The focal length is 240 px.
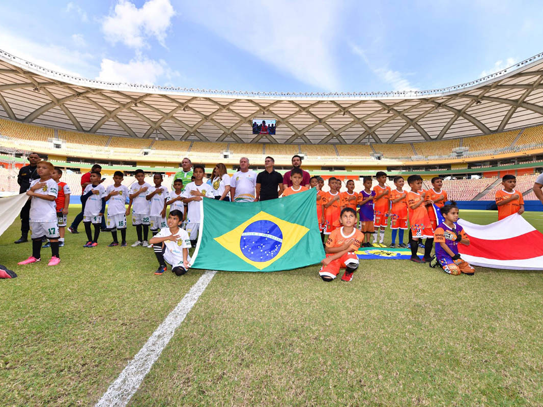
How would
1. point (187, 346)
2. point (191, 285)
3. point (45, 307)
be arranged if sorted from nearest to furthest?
point (187, 346) → point (45, 307) → point (191, 285)

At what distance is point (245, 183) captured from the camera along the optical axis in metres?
5.05

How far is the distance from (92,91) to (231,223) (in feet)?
107

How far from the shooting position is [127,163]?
3525cm

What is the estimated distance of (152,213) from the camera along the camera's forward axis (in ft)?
18.0

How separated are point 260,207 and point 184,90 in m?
30.3

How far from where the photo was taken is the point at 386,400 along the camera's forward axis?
4.19ft

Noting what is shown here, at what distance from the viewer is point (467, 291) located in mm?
2858

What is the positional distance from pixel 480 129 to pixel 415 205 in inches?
1588

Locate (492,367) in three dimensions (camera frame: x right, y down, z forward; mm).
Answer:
(1445, 1068, 1550)

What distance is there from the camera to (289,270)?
12.1 feet

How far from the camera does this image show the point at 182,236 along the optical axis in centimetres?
356

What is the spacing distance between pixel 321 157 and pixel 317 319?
3827cm

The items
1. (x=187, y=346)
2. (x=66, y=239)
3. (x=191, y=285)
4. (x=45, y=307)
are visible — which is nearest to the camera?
(x=187, y=346)

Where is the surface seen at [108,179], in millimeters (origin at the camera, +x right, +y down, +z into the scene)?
(-21907, -3197, 32284)

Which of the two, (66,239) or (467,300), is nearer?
(467,300)

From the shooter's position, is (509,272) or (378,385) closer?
(378,385)

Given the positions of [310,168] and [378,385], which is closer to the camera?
[378,385]

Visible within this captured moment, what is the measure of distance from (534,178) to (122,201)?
3737cm

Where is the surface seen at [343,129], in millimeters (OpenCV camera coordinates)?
(11014, -11390, 36603)

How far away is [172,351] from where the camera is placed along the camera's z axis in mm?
1684

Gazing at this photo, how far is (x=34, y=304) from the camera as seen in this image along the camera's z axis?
235 cm

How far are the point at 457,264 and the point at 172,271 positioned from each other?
4.31 meters
